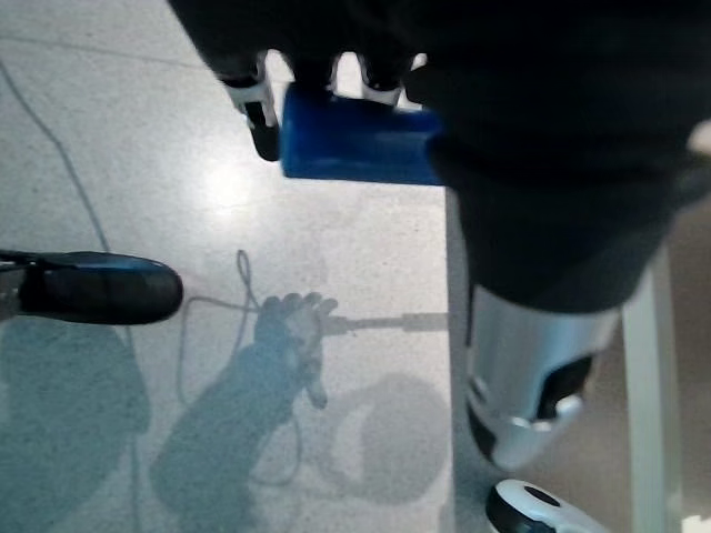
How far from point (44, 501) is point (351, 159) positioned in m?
0.43

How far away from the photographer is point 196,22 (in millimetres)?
82

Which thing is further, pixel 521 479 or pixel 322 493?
pixel 521 479

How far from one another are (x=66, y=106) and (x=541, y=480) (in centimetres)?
73.4

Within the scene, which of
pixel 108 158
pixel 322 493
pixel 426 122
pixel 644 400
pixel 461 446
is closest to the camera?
pixel 426 122

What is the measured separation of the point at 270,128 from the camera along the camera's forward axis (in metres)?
0.15

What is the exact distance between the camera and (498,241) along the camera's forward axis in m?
0.06

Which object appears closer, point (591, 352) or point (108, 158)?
point (591, 352)

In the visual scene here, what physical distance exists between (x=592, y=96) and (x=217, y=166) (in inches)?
16.29

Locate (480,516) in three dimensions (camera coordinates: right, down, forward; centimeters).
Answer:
(15.4, 30.6, 45.7)

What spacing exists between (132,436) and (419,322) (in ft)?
1.11

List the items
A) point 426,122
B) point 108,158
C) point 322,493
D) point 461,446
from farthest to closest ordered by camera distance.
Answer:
point 461,446
point 322,493
point 108,158
point 426,122

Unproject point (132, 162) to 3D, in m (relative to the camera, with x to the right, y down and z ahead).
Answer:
(-0.243, -0.129, 0.369)

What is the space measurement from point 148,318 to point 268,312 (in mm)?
116

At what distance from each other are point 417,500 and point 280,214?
1.276 feet

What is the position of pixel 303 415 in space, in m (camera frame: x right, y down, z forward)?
(-0.068, 0.151, 0.399)

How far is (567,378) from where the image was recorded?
2.85 inches

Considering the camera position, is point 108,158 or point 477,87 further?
point 108,158

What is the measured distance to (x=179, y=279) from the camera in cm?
36.5

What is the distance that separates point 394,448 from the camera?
1.408 ft

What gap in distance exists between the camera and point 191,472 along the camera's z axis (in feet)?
1.19

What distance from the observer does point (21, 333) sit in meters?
0.33

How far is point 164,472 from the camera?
1.165ft
